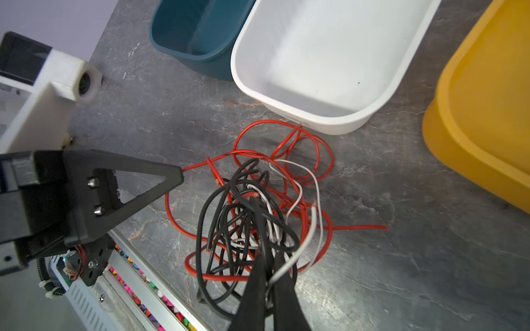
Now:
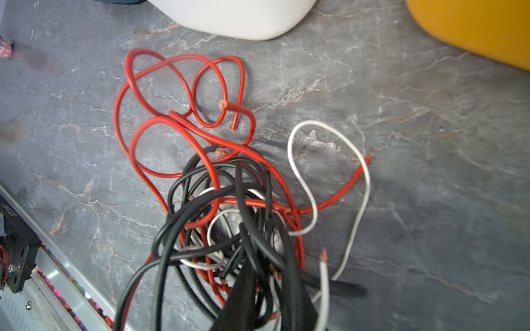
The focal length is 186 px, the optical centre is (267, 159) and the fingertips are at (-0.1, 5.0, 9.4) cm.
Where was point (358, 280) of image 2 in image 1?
[387, 299]
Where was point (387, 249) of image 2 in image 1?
[406, 282]
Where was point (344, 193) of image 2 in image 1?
[380, 242]
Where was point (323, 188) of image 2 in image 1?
[366, 237]
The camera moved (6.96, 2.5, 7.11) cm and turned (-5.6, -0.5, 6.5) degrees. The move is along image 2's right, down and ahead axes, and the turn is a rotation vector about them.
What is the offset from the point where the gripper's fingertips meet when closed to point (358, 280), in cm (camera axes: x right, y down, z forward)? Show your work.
Match in image 1: (387, 299)
Lens distortion: small
Corrected for the turn = (387, 299) rotated by (5.6, 0.5, -6.5) degrees = (395, 260)
Parallax in x = 395 − 358 = 37 px
Pixels from centre = 395 − 267 = 128 px
Depth = (focal length × move right − pixels from centre × move ahead) / parallax = (186 × 6.96 − 128 × 7.11) / 37 = (1294.56 − 910.08) / 37 = 384.48 / 37 = 10.4 cm
Right of the camera ≈ 5.0 cm
Down from the camera ≈ 6.4 cm
From the fingertips = (right, down, depth) − fingertips = (5.0, 6.4, 10.4) − (-0.1, 5.0, 9.4) = (5.1, 1.4, 1.0) cm
Between the fingers? no
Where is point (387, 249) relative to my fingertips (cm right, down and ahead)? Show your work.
Match in image 1: (406, 282)
Lens distortion: small
Corrected for the turn = (406, 282) rotated by (5.6, 0.5, -6.5) degrees = (413, 243)
Parallax in x = 413 − 387 = 26 px
Pixels from centre = 413 − 267 = 146 px
Depth = (focal length × move right − pixels from centre × move ahead) / parallax = (186 × 6.96 − 146 × 7.11) / 26 = (1294.56 − 1038.06) / 26 = 256.5 / 26 = 9.9 cm
Right of the camera ≈ 6.4 cm
Down from the camera ≈ 4.5 cm
From the fingertips = (right, down, depth) − fingertips = (6.4, 4.5, 9.9) − (-0.1, 5.0, 9.4) = (6.5, -0.5, 0.5) cm
Between the fingers? no
